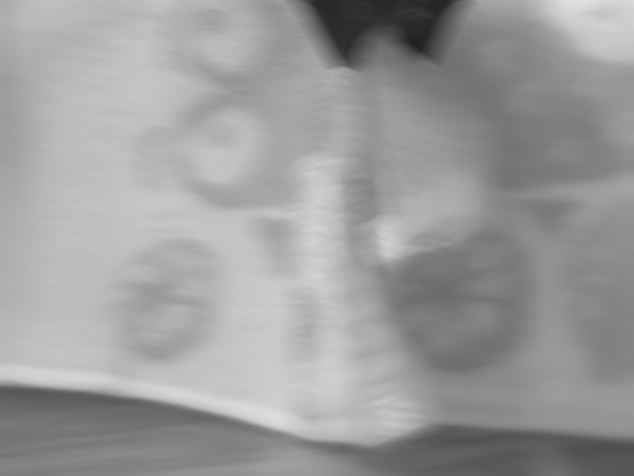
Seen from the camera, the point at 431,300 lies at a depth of 195 mm.
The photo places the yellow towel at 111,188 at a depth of 247 mm.
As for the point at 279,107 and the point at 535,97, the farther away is the point at 279,107.
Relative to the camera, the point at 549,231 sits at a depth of 191 mm.
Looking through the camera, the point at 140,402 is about 236 mm away.
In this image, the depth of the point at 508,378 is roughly 187 mm.
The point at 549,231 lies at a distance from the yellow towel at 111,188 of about 130 mm.
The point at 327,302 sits 205 mm from the camera.
